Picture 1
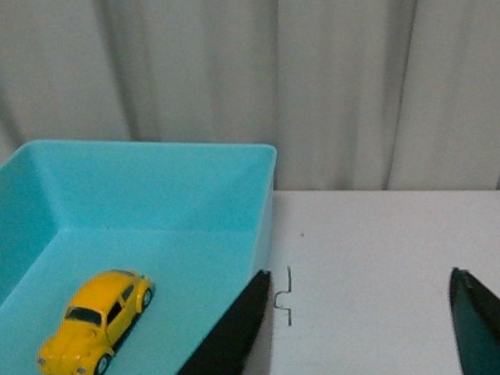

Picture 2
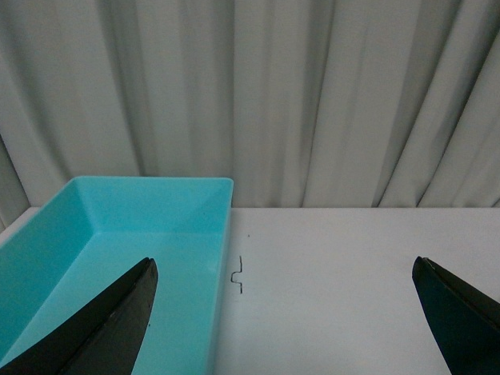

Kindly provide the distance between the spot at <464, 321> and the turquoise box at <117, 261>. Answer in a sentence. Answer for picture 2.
The 3D distance between the spot at <464, 321> and the turquoise box at <117, 261> comes to 0.465 m.
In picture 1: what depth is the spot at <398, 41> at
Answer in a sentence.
Seen from the camera, the spot at <398, 41> lies at a depth of 0.472 m.
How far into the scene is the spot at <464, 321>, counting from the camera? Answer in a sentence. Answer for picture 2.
Measured from the camera, the spot at <464, 321> is 0.079 m away.
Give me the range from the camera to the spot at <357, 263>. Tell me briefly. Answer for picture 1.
The depth of the spot at <357, 263> is 0.479 m.
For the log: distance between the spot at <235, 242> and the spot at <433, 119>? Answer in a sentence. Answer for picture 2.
In the real scene, the spot at <235, 242> and the spot at <433, 119> are separated by 0.358 m, point to point.
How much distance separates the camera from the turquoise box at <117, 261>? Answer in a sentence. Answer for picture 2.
The z-distance from the camera to the turquoise box at <117, 261> is 0.465 m.
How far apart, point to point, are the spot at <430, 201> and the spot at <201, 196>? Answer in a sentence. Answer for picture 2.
Taking depth into account, the spot at <430, 201> and the spot at <201, 196> are 0.420 m apart.
